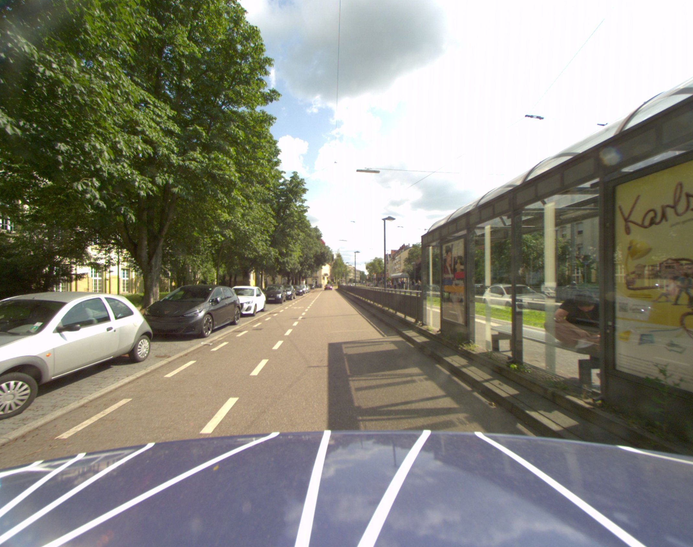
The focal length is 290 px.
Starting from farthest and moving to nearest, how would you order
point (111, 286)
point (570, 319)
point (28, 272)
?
1. point (111, 286)
2. point (28, 272)
3. point (570, 319)

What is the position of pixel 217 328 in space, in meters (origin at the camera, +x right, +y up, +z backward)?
(-4.19, -1.77, -9.14)

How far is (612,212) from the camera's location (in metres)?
2.85

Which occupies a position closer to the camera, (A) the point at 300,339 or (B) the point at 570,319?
(B) the point at 570,319

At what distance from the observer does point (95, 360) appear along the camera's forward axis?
175 inches

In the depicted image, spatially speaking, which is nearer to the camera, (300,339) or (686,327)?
(686,327)

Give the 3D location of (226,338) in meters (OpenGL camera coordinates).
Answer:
(-3.92, -2.10, -9.17)

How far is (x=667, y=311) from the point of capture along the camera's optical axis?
2434 mm

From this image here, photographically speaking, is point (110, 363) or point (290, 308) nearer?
point (110, 363)

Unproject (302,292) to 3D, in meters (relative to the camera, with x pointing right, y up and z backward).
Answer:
(-6.08, -2.60, -38.62)

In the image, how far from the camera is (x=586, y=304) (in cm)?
353

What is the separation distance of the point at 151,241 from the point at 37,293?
13800mm

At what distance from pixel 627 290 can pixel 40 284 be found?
92.1 ft

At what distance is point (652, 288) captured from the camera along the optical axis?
2.56 meters

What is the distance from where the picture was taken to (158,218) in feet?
50.3

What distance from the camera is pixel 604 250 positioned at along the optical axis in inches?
115

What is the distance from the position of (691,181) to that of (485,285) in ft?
9.50

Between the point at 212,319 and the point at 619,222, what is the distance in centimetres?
905

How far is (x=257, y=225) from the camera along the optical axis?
2054 centimetres

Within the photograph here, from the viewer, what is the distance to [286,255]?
3502cm

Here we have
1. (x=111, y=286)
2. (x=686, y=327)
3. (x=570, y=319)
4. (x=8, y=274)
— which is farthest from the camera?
(x=111, y=286)

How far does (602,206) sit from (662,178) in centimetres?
50

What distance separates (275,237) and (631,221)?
86.1 feet
